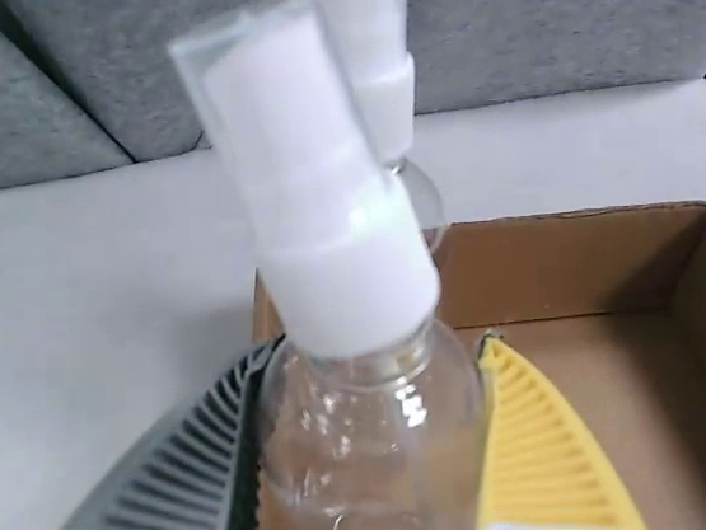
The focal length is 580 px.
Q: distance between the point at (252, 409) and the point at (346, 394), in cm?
2.3
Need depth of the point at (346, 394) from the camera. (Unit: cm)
8.6
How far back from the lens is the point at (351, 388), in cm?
8.5
